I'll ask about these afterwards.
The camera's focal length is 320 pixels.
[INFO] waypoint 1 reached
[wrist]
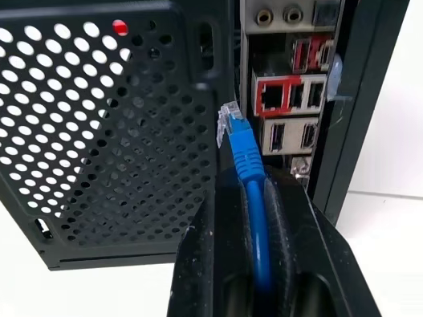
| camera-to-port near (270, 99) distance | 128 millimetres. |
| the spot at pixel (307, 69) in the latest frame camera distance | 121 millimetres. |
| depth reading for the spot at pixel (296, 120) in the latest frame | 135 millimetres. |
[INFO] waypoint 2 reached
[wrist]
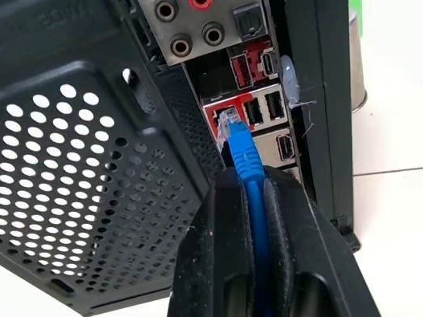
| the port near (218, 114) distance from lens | 113 millimetres. |
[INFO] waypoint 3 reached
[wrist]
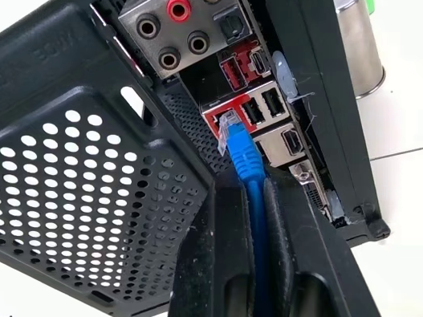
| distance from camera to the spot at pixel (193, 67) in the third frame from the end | 119 millimetres. |
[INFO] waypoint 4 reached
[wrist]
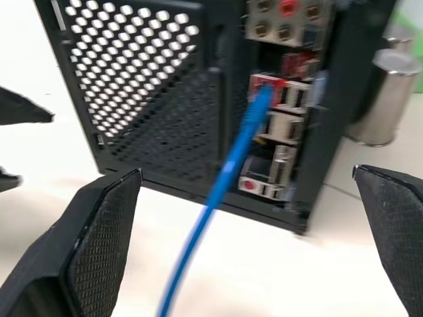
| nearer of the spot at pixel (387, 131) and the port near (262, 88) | The port near (262, 88). |
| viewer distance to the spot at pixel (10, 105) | 191 millimetres. |
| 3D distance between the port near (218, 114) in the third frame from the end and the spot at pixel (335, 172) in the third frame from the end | 60 millimetres. |
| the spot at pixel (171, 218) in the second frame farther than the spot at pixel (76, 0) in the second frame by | 66 millimetres. |
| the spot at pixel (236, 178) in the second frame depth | 86 millimetres. |
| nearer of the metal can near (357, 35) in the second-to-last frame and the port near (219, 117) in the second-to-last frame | The port. |
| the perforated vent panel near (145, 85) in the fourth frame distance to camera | 201 millimetres. |
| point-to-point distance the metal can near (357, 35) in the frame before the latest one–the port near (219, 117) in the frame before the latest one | 176 millimetres. |
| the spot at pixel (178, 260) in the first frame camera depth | 61 millimetres. |
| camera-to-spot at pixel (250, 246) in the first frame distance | 60 millimetres. |
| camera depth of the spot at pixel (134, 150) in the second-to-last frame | 120 millimetres. |
